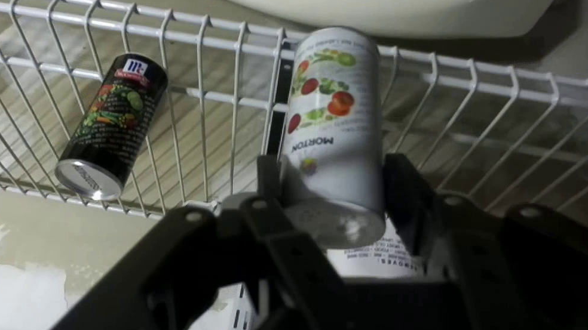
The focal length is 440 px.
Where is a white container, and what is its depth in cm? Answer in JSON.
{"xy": [334, 115], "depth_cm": 16.9}
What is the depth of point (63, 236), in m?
0.523
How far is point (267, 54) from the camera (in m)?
0.281
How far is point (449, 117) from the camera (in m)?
0.304
